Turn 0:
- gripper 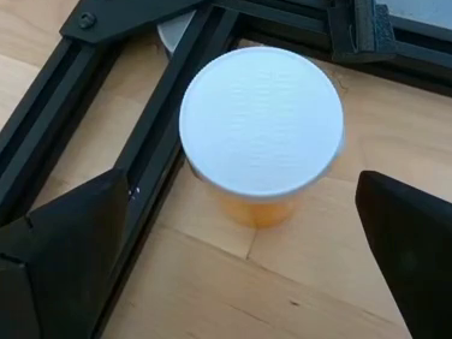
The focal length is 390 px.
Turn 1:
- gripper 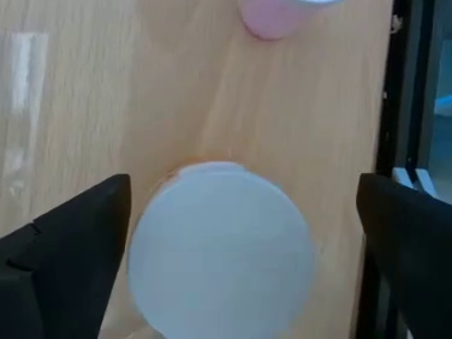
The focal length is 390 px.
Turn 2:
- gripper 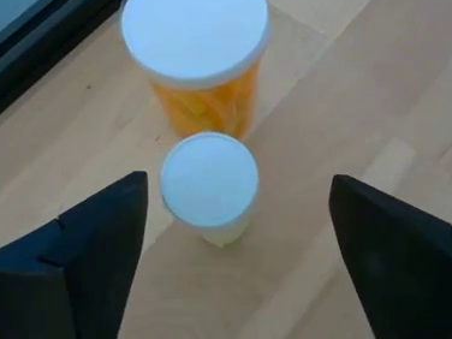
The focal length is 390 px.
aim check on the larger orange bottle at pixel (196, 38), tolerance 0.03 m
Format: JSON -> {"estimate": false}
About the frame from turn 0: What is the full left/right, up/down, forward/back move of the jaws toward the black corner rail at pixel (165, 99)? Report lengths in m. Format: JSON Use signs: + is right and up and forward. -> {"right_m": -0.028, "up_m": 0.009, "forward_m": 0.065}
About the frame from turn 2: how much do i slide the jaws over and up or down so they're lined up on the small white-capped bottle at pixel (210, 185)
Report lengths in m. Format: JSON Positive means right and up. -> {"right_m": -0.009, "up_m": 0.006}
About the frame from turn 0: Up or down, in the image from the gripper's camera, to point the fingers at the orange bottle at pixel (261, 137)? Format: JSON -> {"estimate": "up"}
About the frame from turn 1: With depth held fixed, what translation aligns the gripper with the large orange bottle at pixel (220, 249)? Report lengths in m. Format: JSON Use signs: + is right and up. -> {"right_m": -0.006, "up_m": -0.003}
